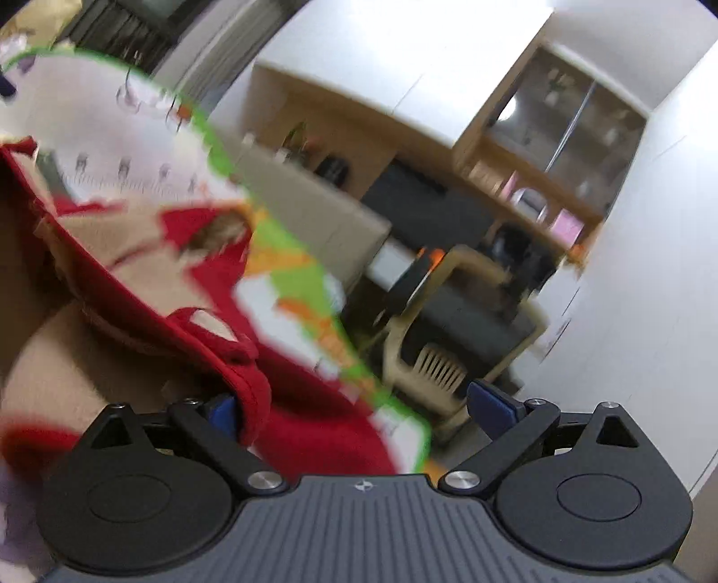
Which sits further from the lens, the spot at 120,415 or the spot at 475,332?
Answer:
Probably the spot at 475,332.
If you measured straight from the spot at 413,301 to the spot at 491,467 with a ruler, what would you get, in centimeters? A rough figure will do.
Answer:
104 cm
Could you estimate how far the spot at 571,382 is from the camera, in centimeters? A rough figure will do.
Answer:
Its depth is about 99 cm.
What's the depth to the spot at 413,301, in centimeters? A rough figure will do.
Answer:
Roughly 109 cm from the viewpoint.
Quick one: the spot at 447,423 or the spot at 612,139, which is farther out from the camera?
Answer:
The spot at 612,139 is the farther one.
Judging from the image, how far is the spot at 571,382 from the spot at 475,332, in centimeters? A rough figure will do.
Answer:
Roughly 41 cm.
Tell me the distance from the camera to the spot at 491,467. Give it in centimeters. A rough figure will do.
Answer:
6 cm.
